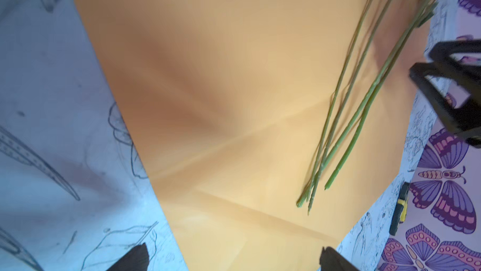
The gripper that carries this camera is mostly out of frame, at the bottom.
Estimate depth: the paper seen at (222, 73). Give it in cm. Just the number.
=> 13.1
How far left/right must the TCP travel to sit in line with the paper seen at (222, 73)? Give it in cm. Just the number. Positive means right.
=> -0.6
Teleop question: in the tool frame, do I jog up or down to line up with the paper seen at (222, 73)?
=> up
